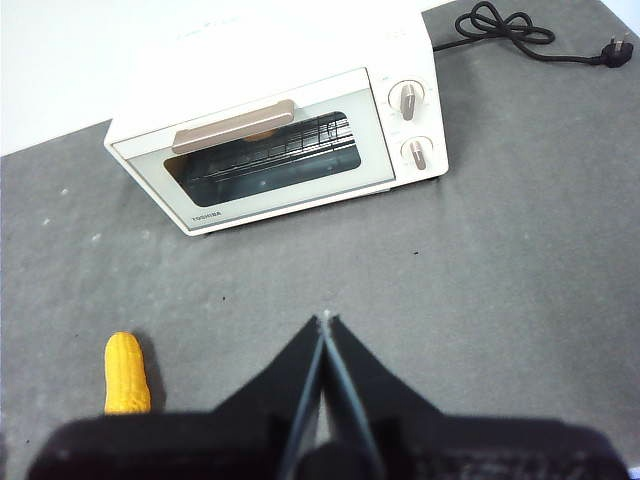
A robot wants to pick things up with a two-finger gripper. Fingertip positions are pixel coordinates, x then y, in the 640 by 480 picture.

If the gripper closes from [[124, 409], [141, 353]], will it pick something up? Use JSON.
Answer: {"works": false, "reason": "too_narrow"}

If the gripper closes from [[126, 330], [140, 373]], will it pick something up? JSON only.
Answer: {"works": false, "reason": "finger_hits_object"}

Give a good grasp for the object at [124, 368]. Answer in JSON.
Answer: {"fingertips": [[105, 391], [160, 364]]}

